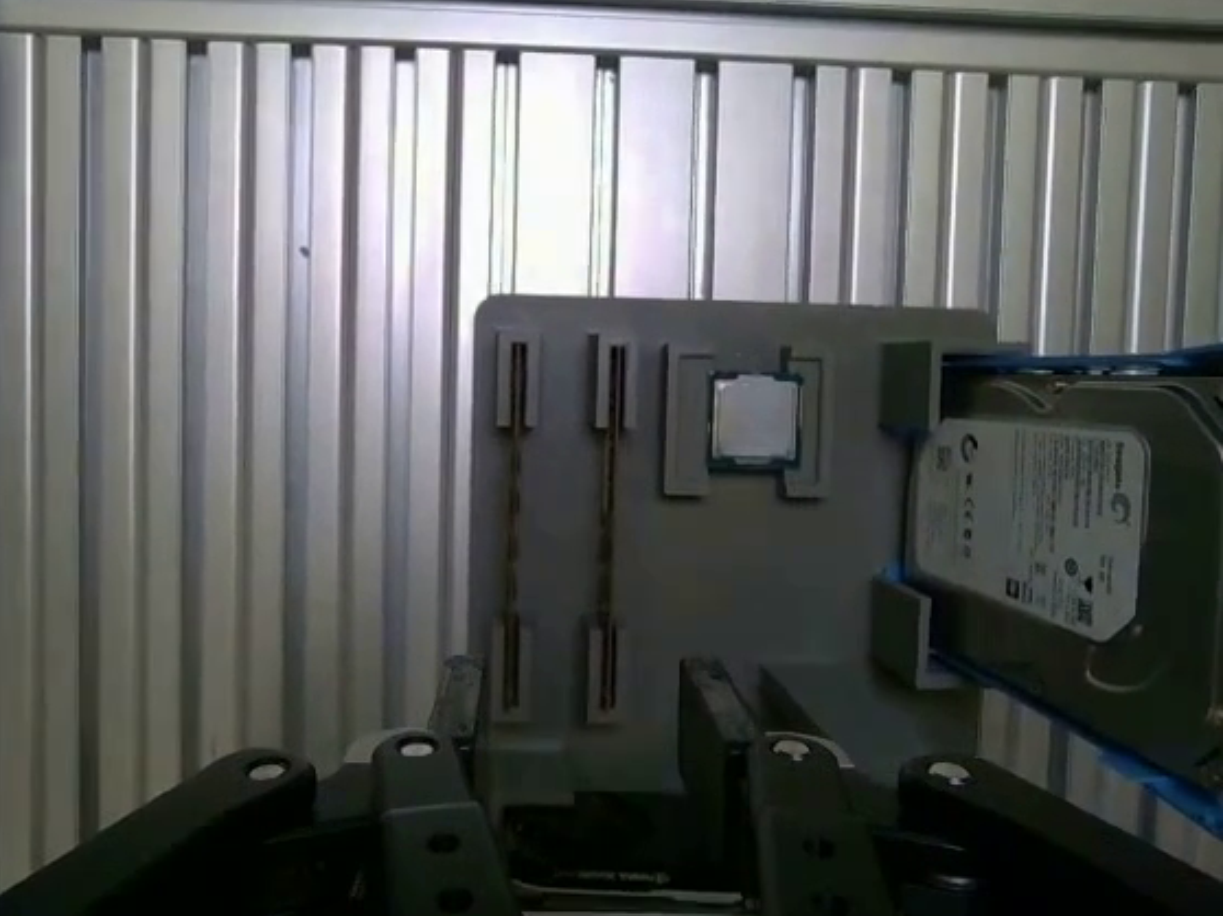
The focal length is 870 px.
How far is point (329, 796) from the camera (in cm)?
10.7
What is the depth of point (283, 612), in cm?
33.8
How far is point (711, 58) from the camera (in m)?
0.339
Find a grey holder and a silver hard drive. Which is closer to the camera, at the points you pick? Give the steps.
Grey holder: at (741, 579), depth ≈ 34.0 cm
Silver hard drive: at (1059, 540), depth ≈ 25.2 cm
Compare the depths: 25.2 < 34.0
Closer: silver hard drive
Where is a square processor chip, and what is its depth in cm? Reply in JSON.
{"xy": [755, 424], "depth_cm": 32.5}
